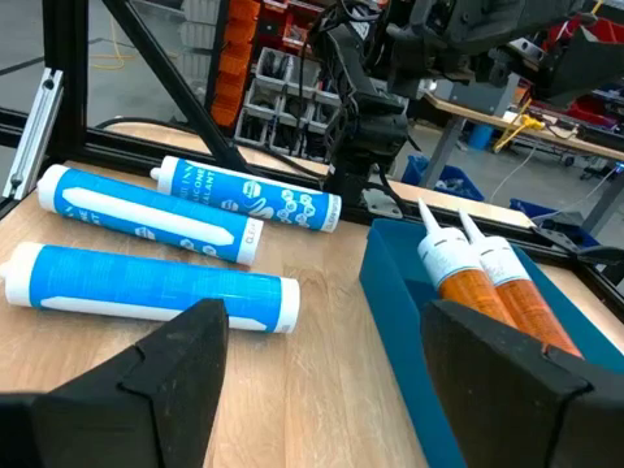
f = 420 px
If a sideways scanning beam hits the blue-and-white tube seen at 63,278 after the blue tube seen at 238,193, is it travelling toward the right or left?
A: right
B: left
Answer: B
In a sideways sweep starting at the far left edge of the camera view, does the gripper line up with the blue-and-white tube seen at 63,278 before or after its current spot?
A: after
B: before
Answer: B
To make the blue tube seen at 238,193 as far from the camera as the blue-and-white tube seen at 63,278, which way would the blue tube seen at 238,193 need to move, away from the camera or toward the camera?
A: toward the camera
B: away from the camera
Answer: A
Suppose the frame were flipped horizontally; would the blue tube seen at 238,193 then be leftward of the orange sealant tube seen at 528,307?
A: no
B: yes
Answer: A
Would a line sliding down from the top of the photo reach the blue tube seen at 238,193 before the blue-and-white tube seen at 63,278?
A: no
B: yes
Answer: B
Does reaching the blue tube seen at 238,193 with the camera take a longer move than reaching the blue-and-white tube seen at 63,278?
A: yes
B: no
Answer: A
